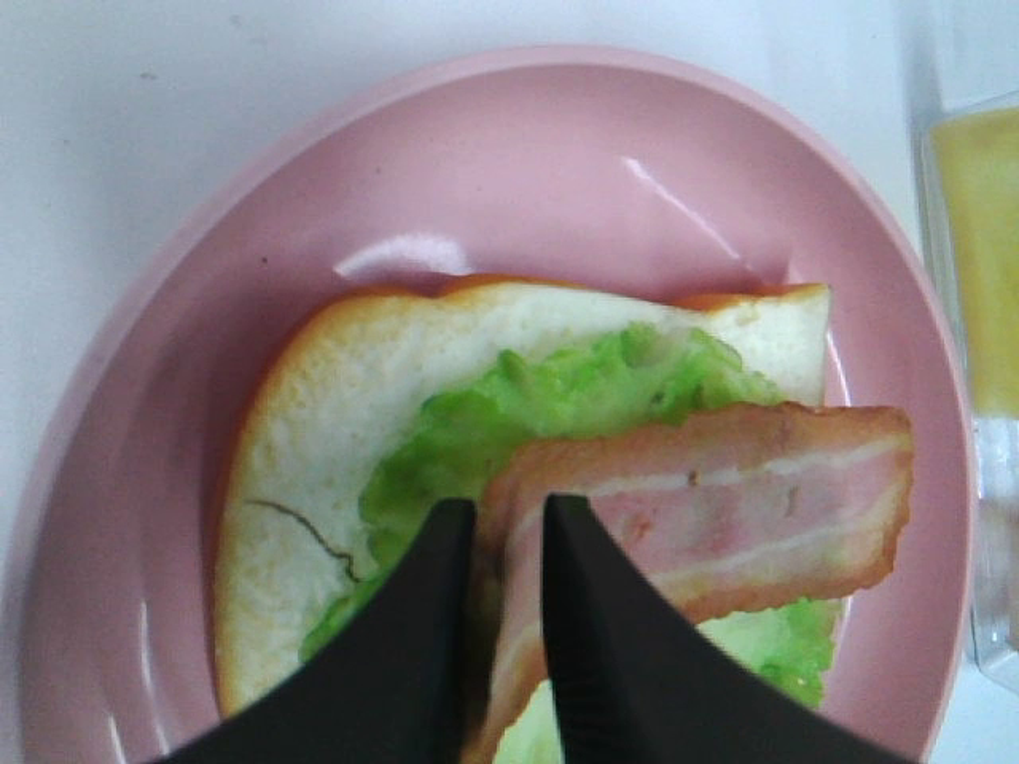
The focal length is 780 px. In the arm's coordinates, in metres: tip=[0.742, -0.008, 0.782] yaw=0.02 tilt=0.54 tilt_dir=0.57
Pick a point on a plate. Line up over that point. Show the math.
Plate: pixel (621, 171)
Going straight down, the gripper lands at: (398, 480)
Error right in the picture ≈ 0.048 m
Error up in the picture ≈ 0.066 m
Picture right, in the arm's axes = (cos(yaw), sin(yaw)) = (cos(0.02), sin(0.02)) = (1.000, 0.020)
Picture up, in the arm's axes = (-sin(yaw), cos(yaw)) = (-0.020, 1.000)
Move = error right * picture right + error up * picture up = 0.048 * (1.000, 0.020) + 0.066 * (-0.020, 1.000) = (0.047, 0.067) m
New position = tip + move = (0.742, -0.008) + (0.047, 0.067) = (0.789, 0.059) m
Length of the move = sqrt(0.047^2 + 0.067^2) = 0.082 m
Lined up before the move (within 0.02 m)? 0.082 >= 0.02, so no
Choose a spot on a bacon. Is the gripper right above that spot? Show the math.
Bacon: pixel (749, 508)
Going straight down, the gripper lands at: (398, 480)
Error right in the picture ≈ 0.062 m
Error up in the picture ≈ -0.003 m
Picture right, in the arm's axes = (cos(yaw), sin(yaw)) = (cos(0.02), sin(0.02)) = (1.000, 0.020)
Picture up, in the arm's axes = (-sin(yaw), cos(yaw)) = (-0.020, 1.000)
Move = error right * picture right + error up * picture up = 0.062 * (1.000, 0.020) + (-0.003) * (-0.020, 1.000) = (0.062, -0.002) m
New position = tip + move = (0.742, -0.008) + (0.062, -0.002) = (0.804, -0.010) m
Length of the move = sqrt(0.062^2 + (-0.002)^2) = 0.062 m
Lined up (within 0.02 m)? 0.062 >= 0.02, so no
